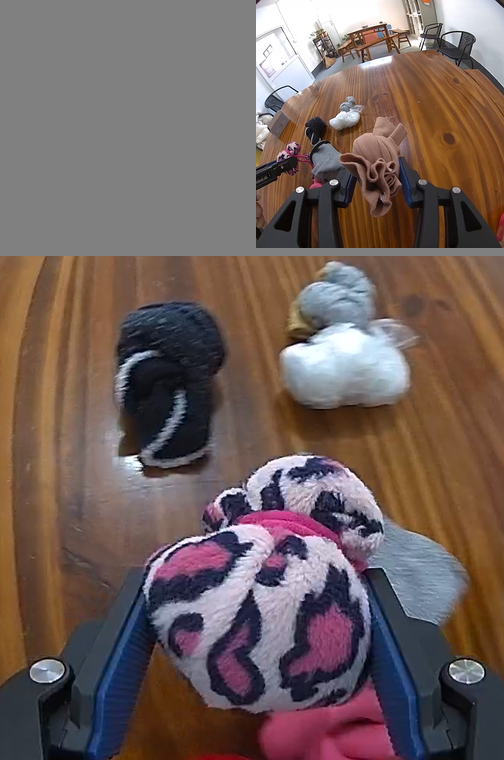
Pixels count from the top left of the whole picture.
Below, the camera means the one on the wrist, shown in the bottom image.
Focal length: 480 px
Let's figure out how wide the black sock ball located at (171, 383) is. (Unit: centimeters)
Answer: about 4.7 centimeters
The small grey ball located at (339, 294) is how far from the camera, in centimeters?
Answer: about 25.8 centimeters
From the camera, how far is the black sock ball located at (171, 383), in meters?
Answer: about 0.210 meters
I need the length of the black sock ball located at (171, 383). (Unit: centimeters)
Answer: about 7.9 centimeters
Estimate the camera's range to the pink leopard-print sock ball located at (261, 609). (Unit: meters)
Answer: about 0.089 meters
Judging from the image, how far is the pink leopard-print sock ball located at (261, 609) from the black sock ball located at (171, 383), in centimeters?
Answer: about 14.1 centimeters
